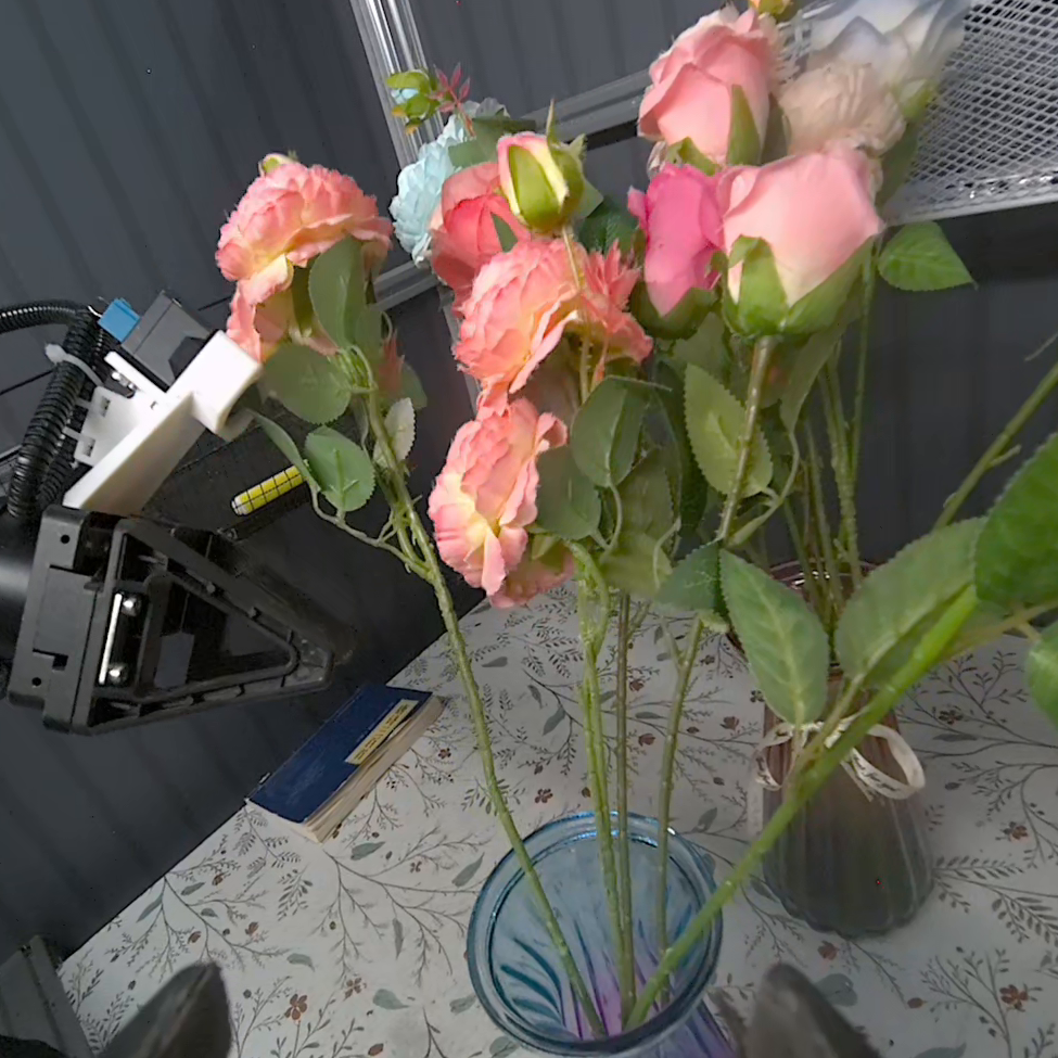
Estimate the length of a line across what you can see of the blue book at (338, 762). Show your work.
Real size ≈ 18.1 cm
Edge pixels: (286, 820), (406, 688)
Size in the image = √((406 - 286)² + (820 - 688)²) = 178 px
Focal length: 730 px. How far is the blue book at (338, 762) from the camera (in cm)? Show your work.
Depth = focal length × real size / size in the image = 730 × 18.1 / 178 = 74.2 cm
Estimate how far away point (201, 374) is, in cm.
25.0
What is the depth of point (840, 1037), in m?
0.078
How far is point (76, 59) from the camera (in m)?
0.614
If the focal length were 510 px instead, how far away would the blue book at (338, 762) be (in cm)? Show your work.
Depth = focal length × real size / size in the image = 510 × 18.1 / 178 = 51.9 cm
